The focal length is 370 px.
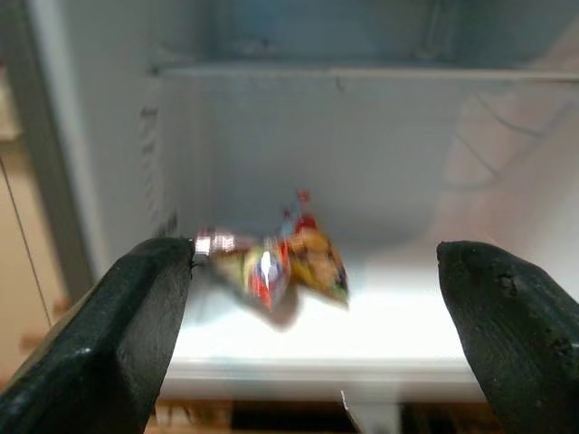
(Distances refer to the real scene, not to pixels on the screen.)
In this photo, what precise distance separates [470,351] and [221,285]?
0.259m

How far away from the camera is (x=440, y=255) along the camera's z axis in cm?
10.1

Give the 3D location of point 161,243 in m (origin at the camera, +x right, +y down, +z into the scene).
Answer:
(-0.030, 0.008, 0.088)

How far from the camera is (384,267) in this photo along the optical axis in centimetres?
35.8

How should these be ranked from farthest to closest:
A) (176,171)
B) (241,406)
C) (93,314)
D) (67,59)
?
1. (176,171)
2. (241,406)
3. (67,59)
4. (93,314)

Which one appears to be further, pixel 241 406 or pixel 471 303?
pixel 241 406

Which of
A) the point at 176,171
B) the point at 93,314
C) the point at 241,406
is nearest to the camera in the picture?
the point at 93,314

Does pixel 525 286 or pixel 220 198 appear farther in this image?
pixel 220 198

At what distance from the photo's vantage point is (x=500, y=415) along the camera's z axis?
7.4 centimetres

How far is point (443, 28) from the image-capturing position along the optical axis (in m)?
0.462

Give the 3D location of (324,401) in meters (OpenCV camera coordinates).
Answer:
(0.025, 0.130, 0.249)

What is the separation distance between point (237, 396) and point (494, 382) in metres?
0.209

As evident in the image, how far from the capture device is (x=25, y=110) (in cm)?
17.9

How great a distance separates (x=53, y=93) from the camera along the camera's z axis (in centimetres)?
18.2

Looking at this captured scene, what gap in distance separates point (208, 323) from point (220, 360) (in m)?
0.036

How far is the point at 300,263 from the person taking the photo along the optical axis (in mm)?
296

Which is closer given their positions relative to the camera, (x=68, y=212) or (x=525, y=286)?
(x=525, y=286)

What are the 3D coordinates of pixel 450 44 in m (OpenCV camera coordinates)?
(0.208, -0.214, 0.466)

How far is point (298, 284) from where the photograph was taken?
1.055ft

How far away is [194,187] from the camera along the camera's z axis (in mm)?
364

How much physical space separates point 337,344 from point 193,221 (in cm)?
18.1

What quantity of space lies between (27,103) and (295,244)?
0.641 feet

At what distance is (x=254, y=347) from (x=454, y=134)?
284mm
